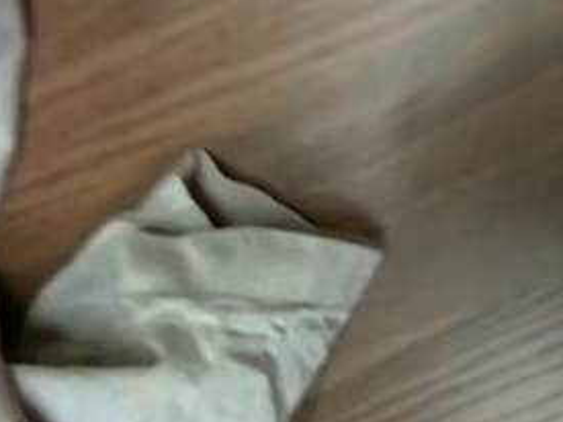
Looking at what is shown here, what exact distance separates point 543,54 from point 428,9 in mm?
46

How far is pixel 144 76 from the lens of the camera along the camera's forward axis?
28.6 cm

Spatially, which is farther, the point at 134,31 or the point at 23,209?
the point at 23,209

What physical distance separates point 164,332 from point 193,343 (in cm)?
1.5

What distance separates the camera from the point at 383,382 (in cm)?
29.0

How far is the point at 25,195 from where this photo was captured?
319 millimetres

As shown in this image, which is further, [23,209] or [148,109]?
[23,209]

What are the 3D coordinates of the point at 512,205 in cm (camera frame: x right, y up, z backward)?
(9.1, 0.2, -25.3)

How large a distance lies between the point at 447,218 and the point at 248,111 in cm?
9.2

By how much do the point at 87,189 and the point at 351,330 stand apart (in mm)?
133

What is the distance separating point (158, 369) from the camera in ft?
0.883

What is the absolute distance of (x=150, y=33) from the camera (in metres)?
0.280

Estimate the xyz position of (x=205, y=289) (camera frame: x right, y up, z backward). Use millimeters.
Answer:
(-30, -33, -281)

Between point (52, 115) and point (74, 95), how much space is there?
15 mm

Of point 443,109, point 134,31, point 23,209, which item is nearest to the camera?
point 443,109

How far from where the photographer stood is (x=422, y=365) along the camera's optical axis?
0.283m

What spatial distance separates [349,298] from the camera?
27.4cm

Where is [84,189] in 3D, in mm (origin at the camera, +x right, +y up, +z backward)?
(-86, 10, -309)

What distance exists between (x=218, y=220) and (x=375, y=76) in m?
0.092

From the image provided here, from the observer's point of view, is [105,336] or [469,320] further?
[105,336]

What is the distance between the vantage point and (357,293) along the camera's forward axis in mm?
276

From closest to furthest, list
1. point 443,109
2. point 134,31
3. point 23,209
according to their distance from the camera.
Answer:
1. point 443,109
2. point 134,31
3. point 23,209

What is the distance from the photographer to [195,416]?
26.6 centimetres
